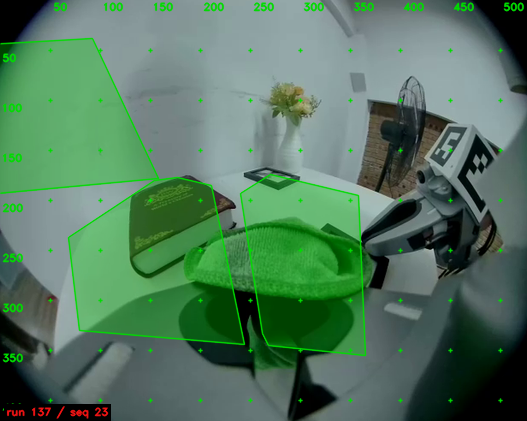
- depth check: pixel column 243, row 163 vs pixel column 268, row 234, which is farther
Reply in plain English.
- It's pixel column 243, row 163.
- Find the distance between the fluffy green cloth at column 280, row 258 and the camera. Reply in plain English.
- I'd estimate 6.0 centimetres.
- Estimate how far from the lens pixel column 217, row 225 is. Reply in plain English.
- Roughly 18.6 centimetres from the viewpoint.
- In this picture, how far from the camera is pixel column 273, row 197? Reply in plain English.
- The camera is 31.3 centimetres from pixel column 273, row 197.
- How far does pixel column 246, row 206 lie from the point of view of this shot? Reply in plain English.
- Estimated at 27.5 centimetres.
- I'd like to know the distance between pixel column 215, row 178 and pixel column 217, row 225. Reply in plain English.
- Best guess: 28.5 centimetres.
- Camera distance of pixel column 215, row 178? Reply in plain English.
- Pixel column 215, row 178 sits about 41.9 centimetres away.
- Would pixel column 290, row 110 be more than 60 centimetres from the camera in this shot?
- Nope.
